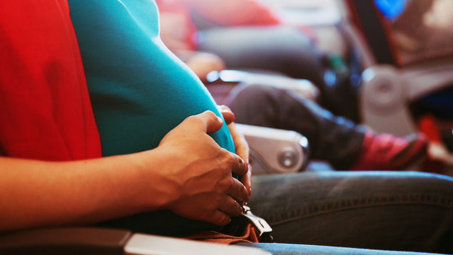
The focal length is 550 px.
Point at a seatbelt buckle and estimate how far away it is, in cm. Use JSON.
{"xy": [258, 225], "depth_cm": 57.5}
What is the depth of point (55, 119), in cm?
49.0
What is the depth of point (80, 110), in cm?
49.8
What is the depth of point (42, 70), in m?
0.482
